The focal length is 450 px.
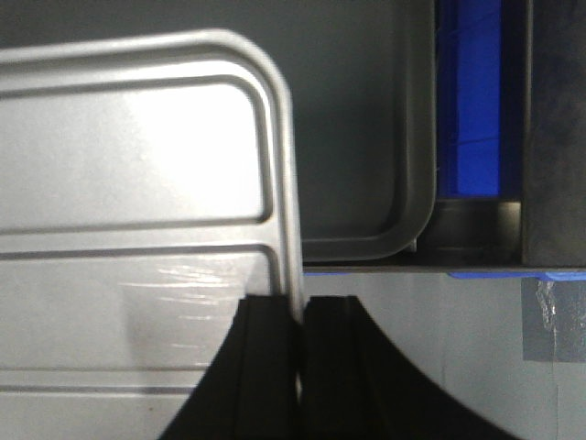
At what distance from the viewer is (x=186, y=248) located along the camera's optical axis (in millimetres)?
133

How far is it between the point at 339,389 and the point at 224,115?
0.078 meters

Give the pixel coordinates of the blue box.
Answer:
(467, 110)

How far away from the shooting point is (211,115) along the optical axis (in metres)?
0.125

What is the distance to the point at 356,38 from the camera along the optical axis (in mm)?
258

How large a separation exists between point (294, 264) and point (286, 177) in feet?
0.080

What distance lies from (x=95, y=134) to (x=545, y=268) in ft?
0.730

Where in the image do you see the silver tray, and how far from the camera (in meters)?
[138, 165], 0.130 meters

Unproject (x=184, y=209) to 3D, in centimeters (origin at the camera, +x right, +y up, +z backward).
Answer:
(-3.2, -0.1, -13.1)

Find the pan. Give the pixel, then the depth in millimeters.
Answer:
(366, 120), 260 millimeters

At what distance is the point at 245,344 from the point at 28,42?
273mm

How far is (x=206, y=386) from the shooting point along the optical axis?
0.258 feet

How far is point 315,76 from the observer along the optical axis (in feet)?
0.864

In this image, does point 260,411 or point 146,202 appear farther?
point 146,202

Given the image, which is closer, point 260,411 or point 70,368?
point 260,411

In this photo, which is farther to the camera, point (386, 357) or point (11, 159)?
point (11, 159)

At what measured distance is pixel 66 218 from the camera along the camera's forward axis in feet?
0.443

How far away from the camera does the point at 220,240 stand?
0.131m

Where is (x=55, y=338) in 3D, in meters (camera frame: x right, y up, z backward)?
(-0.075, -0.042, -0.143)

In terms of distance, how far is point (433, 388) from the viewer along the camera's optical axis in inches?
3.00
